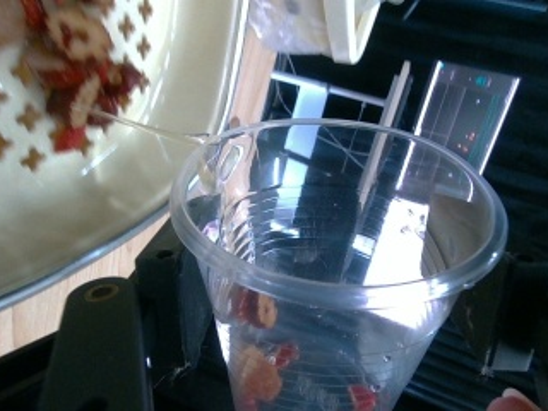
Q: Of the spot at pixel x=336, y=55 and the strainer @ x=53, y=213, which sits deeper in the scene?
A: The spot at pixel x=336, y=55 is more distant.
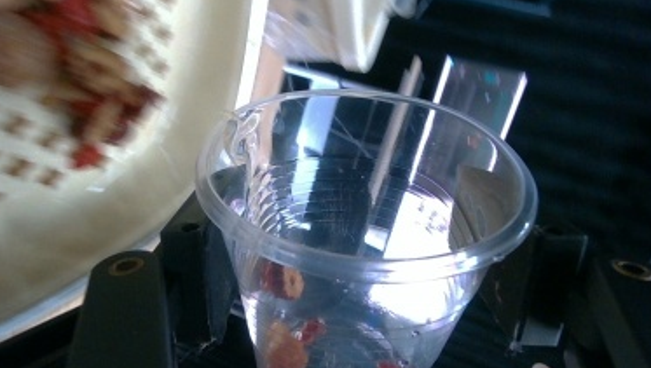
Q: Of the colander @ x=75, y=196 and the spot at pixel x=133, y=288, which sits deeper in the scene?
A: The colander @ x=75, y=196 is more distant.
